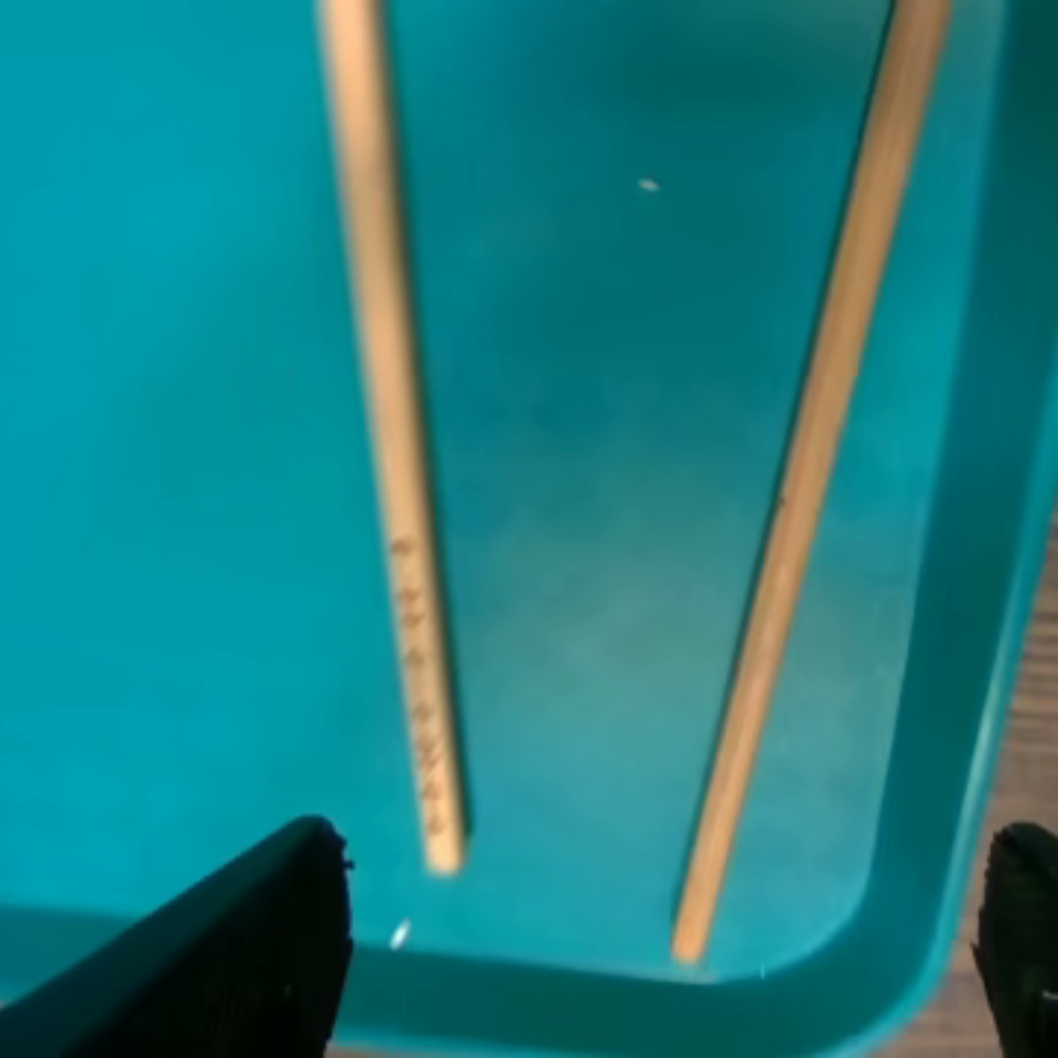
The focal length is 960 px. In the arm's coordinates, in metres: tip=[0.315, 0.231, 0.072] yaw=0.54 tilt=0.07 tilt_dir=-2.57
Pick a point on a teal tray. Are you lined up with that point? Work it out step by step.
Teal tray: pixel (66, 671)
Going straight down, the gripper lands at: (695, 543)
Offset right in the picture: about -0.124 m
Offset up in the picture: about -0.034 m
Picture right, in the arm's axes = (cos(yaw), sin(yaw)) = (cos(0.54), sin(0.54)) = (0.858, 0.514)
Picture up, in the arm's axes = (-sin(yaw), cos(yaw)) = (-0.514, 0.858)
Move = offset right * picture right + offset up * picture up = -0.124 * (0.858, 0.514) + (-0.034) * (-0.514, 0.858) = (-0.089, -0.093) m
Goal = tip + move = (0.315, 0.231) + (-0.089, -0.093) = (0.226, 0.138) m
Length of the move = sqrt((-0.089)^2 + (-0.093)^2) = 0.129 m
Lined up (within 0.02 m)? 0.129 >= 0.02, so no
